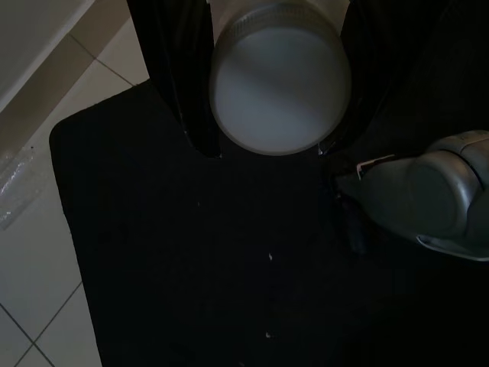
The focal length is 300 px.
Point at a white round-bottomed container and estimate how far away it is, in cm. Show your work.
Position in the image: (280, 82)
Edges: (211, 78), (350, 78)
Size in pixels = 350 - 211 = 139 px
Physical size ~ 3.5 cm
Depth = focal length * physical size / size in pixels = 300 * 3.5 / 139 = 7.6 cm
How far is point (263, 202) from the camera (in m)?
0.557
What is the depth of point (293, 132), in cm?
8.2
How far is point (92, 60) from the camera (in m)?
0.721
